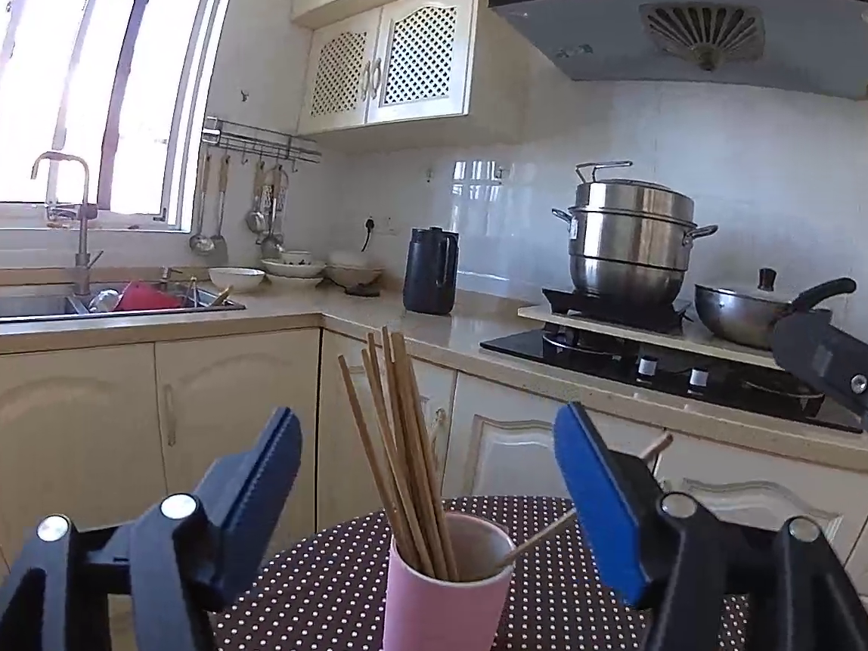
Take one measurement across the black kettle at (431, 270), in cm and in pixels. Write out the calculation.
Real size ≈ 13.4 cm
Opposite edges: (406, 267), (456, 273)
Size in the image = √((456 − 406)² + (273 − 267)²) = 50 px
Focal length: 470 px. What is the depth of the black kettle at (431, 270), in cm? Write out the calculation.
Depth = focal length × real size / size in the image = 470 × 13.4 / 50 = 126.0 cm
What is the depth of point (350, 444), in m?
1.068
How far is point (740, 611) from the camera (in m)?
0.278
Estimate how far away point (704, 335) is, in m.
0.784
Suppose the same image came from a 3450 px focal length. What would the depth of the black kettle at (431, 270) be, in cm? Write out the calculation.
Depth = focal length × real size / size in the image = 3450 × 13.4 / 50 = 924.6 cm
